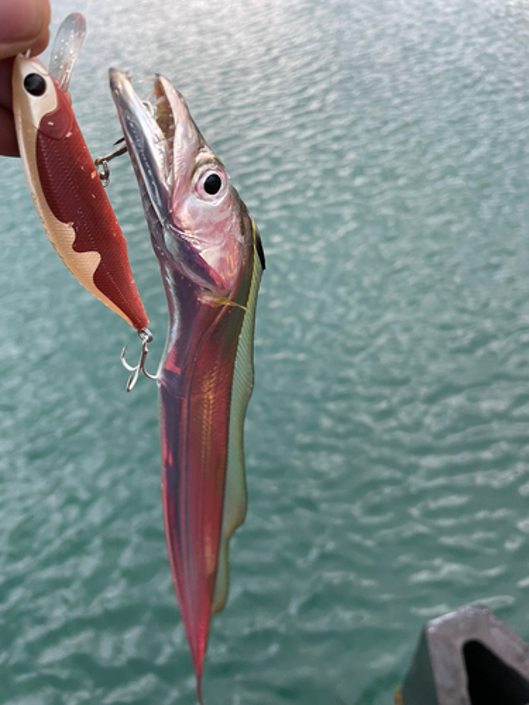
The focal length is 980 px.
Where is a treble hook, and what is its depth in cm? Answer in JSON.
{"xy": [143, 357], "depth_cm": 29.6}
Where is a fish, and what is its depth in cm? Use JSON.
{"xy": [195, 340], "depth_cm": 28.3}
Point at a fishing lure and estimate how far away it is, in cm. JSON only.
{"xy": [72, 179], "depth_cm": 27.5}
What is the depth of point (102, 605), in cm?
42.2
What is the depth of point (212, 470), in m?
0.310
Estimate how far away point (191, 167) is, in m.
0.259
